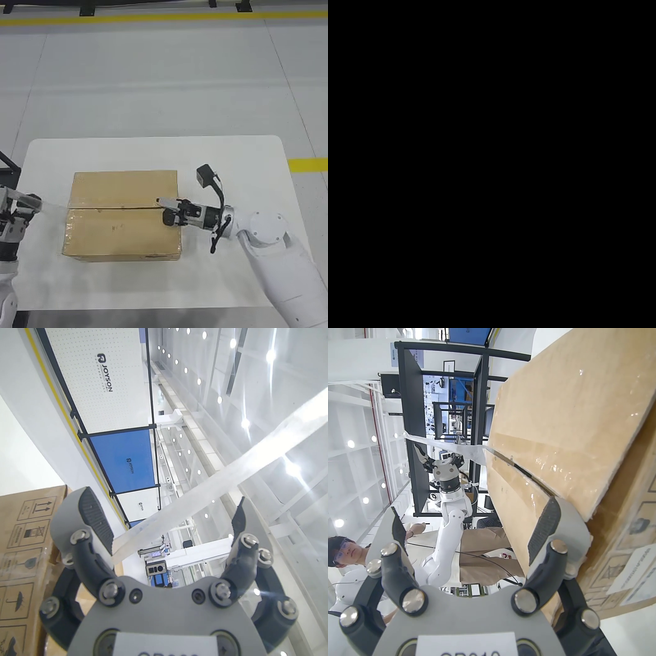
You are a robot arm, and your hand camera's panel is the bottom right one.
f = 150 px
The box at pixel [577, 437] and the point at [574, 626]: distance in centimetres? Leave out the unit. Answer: 9.5
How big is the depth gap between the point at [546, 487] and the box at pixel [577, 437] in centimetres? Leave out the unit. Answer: 3.0
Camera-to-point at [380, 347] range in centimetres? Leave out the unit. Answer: 237.0
